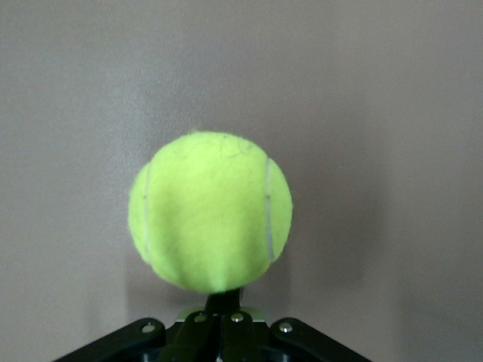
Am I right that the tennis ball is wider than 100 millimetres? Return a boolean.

False

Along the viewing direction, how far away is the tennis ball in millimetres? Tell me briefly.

The distance between the lens and the tennis ball is 106 millimetres.

